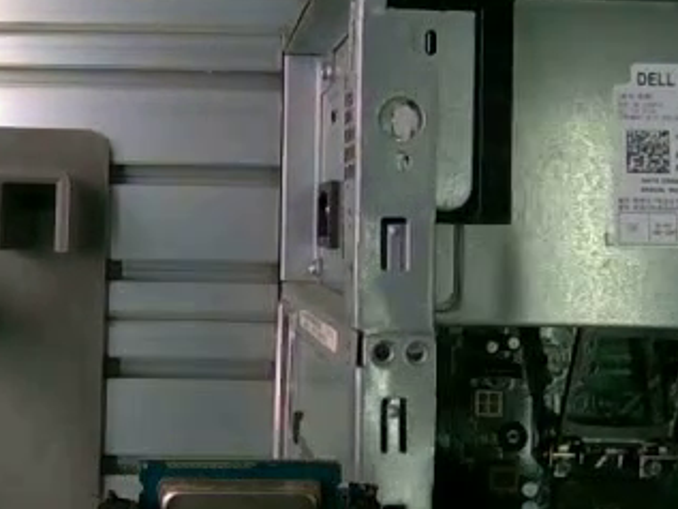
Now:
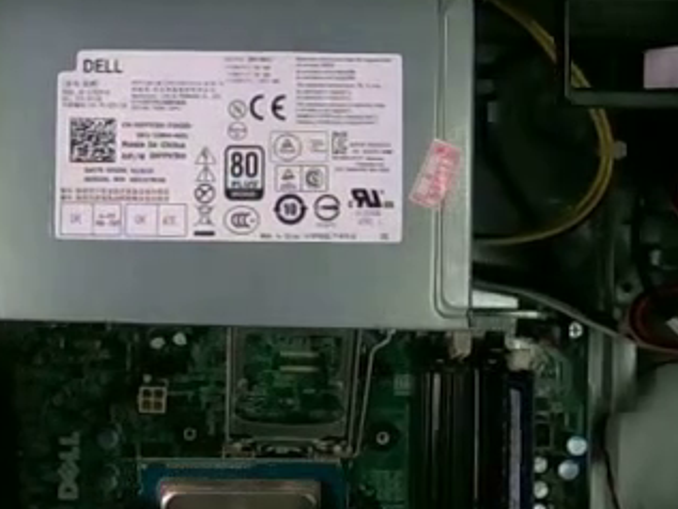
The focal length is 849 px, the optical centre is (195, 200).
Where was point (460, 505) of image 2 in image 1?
out of view
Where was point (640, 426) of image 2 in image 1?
out of view
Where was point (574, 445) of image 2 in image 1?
out of view
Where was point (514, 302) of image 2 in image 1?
out of view
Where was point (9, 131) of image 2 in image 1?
[567, 142]
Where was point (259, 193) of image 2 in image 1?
out of view
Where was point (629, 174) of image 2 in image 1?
out of view
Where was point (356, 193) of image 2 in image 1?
out of view
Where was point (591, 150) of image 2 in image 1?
out of view
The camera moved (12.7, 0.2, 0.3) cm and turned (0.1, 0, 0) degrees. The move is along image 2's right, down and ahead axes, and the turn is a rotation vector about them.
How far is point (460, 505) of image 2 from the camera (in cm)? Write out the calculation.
Same point in image 1: out of view, so can't triangulate
Depth ≈ 32.2 cm
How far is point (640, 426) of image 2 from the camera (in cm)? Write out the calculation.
Same point in image 1: out of view, so can't triangulate
Depth ≈ 34.0 cm
